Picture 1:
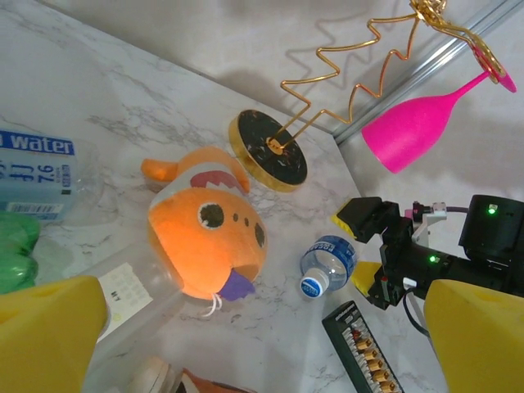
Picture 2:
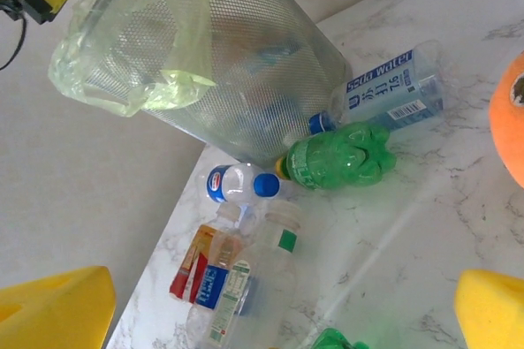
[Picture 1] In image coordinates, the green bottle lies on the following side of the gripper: left.
